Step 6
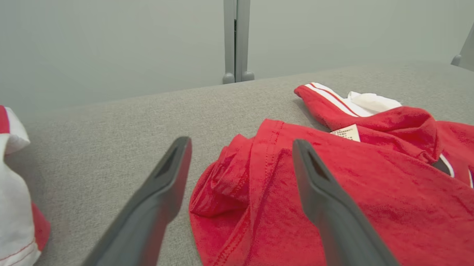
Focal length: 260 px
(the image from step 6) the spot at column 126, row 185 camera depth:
23.5 centimeters
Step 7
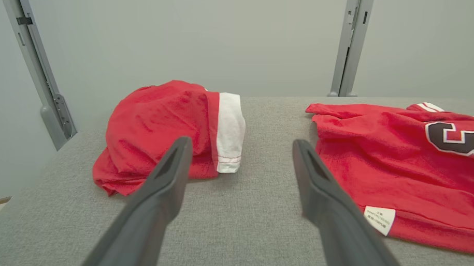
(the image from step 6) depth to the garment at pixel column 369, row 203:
18.2 centimeters
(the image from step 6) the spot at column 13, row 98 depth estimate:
62.7 centimeters
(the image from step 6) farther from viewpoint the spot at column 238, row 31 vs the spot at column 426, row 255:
the spot at column 238, row 31
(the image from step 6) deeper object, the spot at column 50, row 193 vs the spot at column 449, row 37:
the spot at column 449, row 37
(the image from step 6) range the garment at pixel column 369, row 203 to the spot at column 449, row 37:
126.5 centimeters
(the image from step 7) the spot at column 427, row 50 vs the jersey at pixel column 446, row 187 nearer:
the jersey at pixel column 446, row 187
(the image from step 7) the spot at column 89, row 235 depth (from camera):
23.9 centimeters
